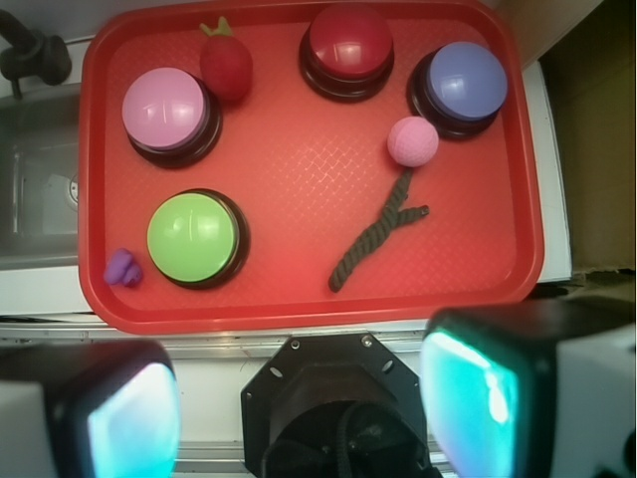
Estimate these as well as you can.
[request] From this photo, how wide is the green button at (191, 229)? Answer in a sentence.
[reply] It's about 71 millimeters across.
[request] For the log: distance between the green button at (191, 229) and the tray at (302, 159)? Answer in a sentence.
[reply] My estimate is 115 millimeters.
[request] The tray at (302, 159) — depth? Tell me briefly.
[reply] About 296 millimeters from the camera.
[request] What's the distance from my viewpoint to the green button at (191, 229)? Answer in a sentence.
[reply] That's 258 millimeters.
